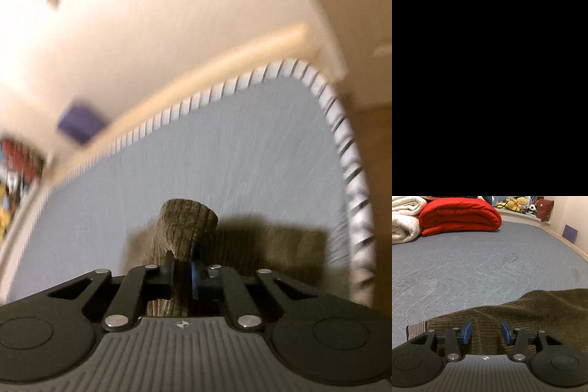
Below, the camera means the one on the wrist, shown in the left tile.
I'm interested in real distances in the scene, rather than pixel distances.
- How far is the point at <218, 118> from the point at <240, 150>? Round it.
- 0.13 m
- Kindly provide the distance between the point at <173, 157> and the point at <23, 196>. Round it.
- 1.33 m
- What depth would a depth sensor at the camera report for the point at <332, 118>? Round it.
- 0.24 m
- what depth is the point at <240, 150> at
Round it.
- 0.32 m
